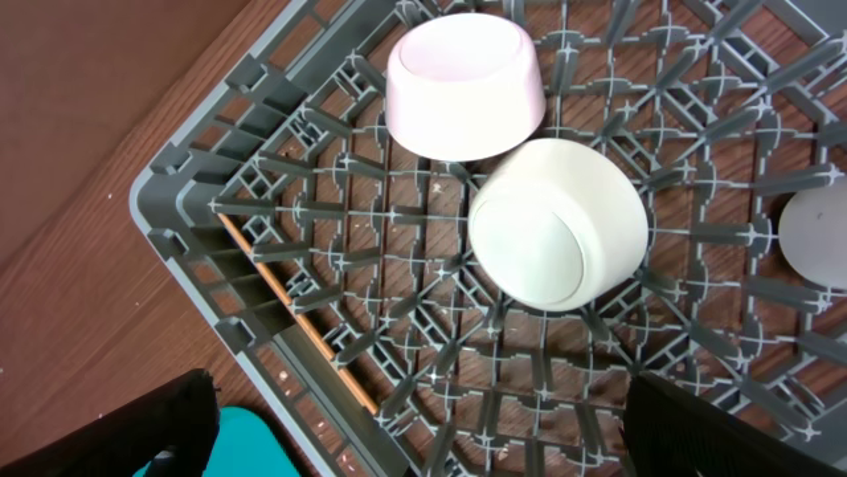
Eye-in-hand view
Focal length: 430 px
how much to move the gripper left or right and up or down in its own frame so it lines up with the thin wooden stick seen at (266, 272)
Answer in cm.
14.6 centimeters to the left, 12.7 centimeters down
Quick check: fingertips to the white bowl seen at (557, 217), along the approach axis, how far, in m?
0.159 meters
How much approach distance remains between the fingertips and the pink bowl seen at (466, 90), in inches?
8.1 inches
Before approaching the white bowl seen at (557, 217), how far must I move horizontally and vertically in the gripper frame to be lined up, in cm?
7.9 centimeters to the right, 2.2 centimeters down
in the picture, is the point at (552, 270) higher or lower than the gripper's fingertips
higher
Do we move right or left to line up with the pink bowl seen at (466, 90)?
right
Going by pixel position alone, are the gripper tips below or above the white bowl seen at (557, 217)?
below
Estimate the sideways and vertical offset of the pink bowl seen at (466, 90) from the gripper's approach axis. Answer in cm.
2.7 centimeters to the right, 4.3 centimeters up
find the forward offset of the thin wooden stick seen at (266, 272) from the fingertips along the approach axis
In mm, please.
282 millimeters
